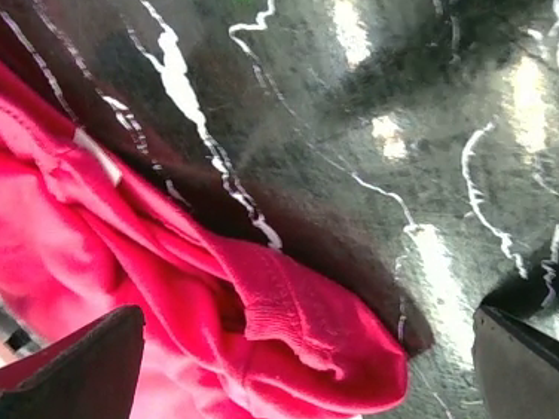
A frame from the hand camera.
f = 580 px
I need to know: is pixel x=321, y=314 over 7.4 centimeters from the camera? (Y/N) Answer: Y.
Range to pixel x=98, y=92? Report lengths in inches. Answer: 7.5 inches.
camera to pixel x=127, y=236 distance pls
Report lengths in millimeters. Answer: 215 millimeters.
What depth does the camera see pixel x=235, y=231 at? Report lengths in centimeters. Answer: 19.6 centimeters.
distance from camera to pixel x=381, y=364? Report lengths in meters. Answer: 0.180 meters.
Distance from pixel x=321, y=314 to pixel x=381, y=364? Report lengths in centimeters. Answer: 2.7 centimeters.
